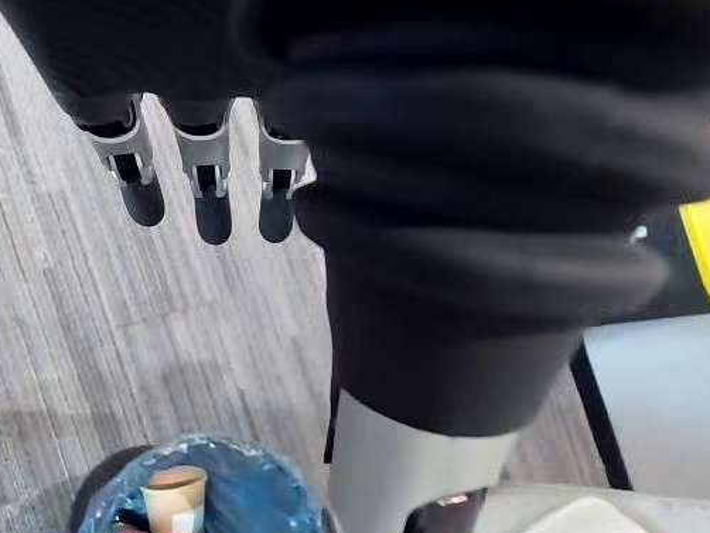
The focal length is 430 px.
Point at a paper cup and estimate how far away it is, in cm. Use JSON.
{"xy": [174, 506], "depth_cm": 48.5}
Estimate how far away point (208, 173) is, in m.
0.160
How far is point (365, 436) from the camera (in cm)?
7.4
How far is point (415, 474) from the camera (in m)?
0.073
